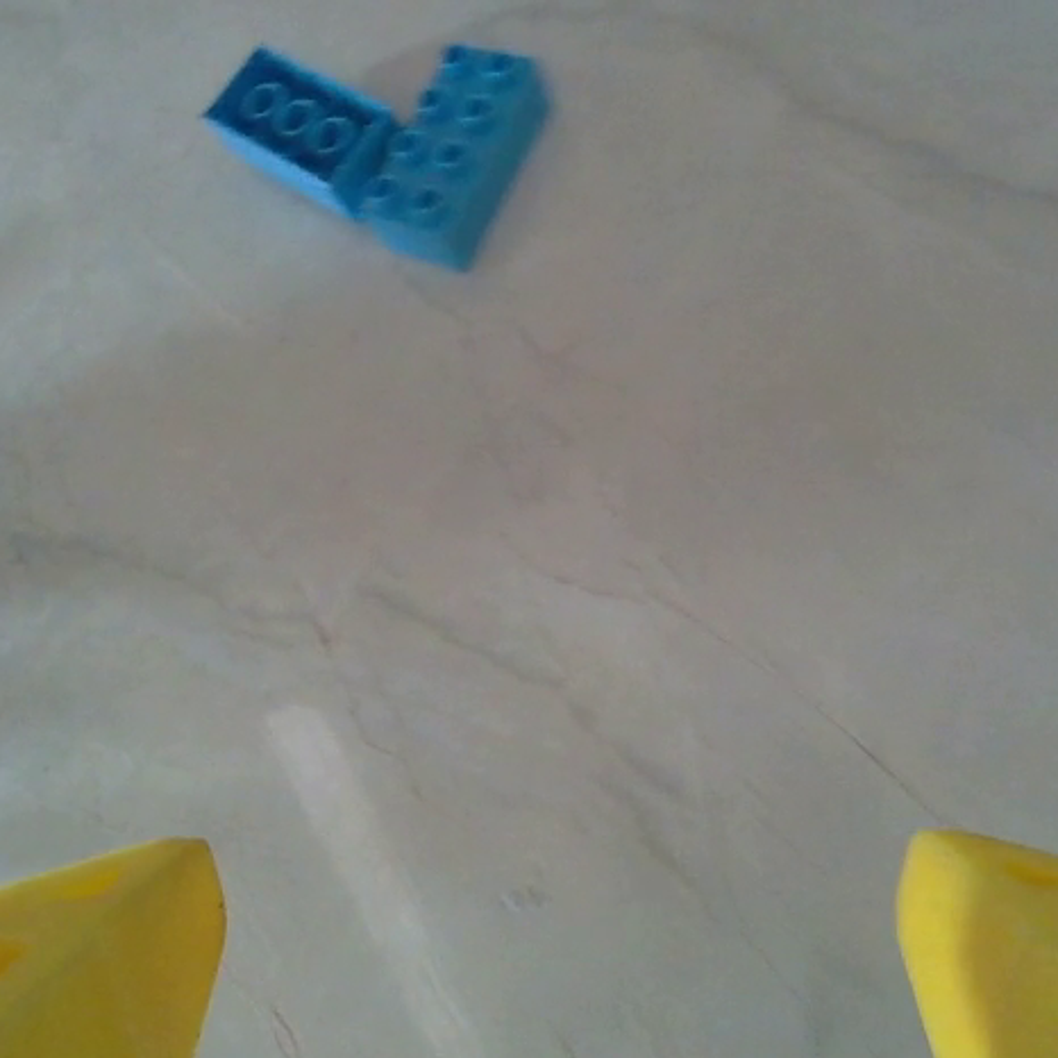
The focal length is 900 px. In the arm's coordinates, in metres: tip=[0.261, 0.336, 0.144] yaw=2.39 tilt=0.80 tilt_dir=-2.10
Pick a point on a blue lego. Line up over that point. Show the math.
Blue lego: at (289, 119)
Where the gripper would land: (679, 860)
Error right in the image ~ -0.108 m
Error up in the image ~ 0.224 m
Image right, in the arm's axes = (cos(yaw), sin(yaw)) = (cos(2.39), sin(2.39)) = (-0.731, 0.683)
Image up, in the arm's axes = (-sin(yaw), cos(yaw)) = (-0.683, -0.731)
Move = error right * image right + error up * image up = -0.108 * (-0.731, 0.683) + 0.224 * (-0.683, -0.731) = (-0.074, -0.238) m
New position = tip + move = (0.261, 0.336) + (-0.074, -0.238) = (0.187, 0.098) m
Distance to move = sqrt((-0.074)**2 + (-0.238)**2) = 0.249 m
Lined up before moving (within 0.02 m)? 0.249 >= 0.02, so no
